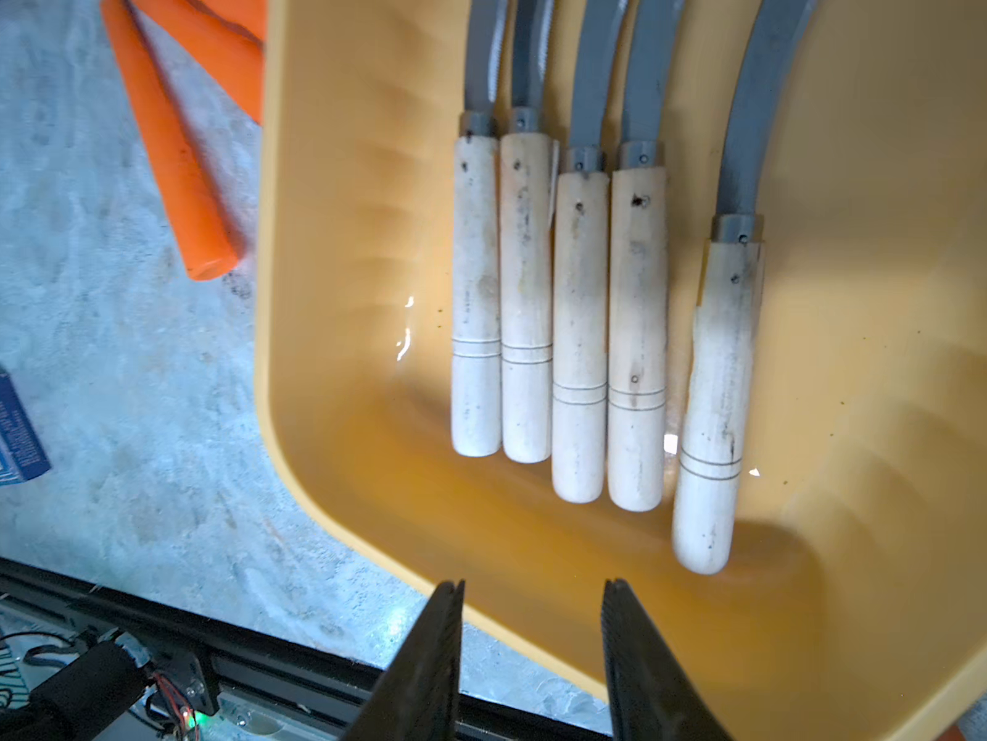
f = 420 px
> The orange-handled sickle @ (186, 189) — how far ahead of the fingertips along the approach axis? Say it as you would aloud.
eighteen centimetres
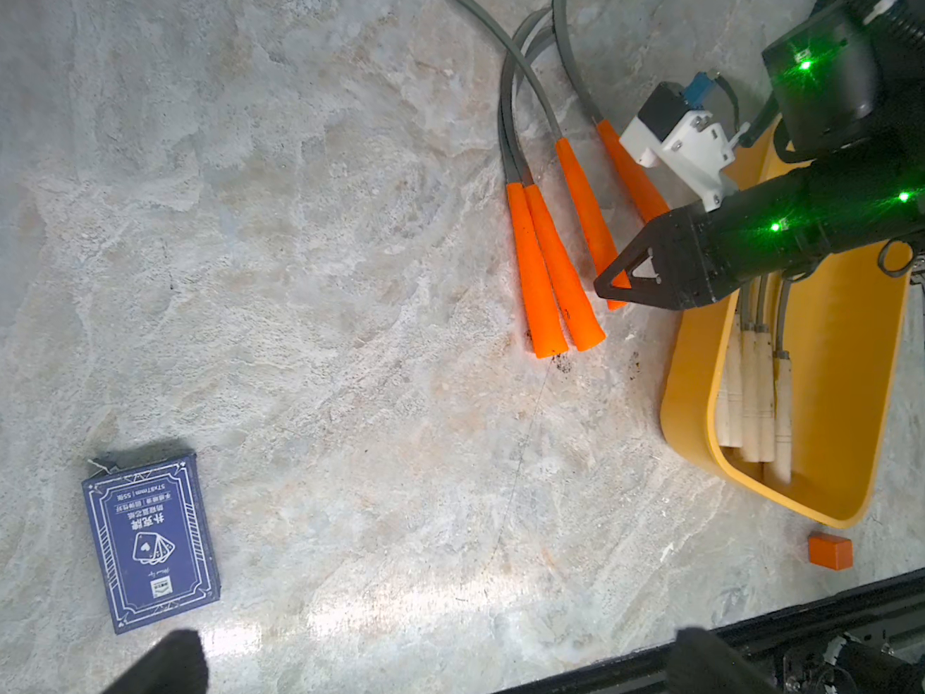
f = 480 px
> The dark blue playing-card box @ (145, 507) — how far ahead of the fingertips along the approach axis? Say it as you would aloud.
seventeen centimetres
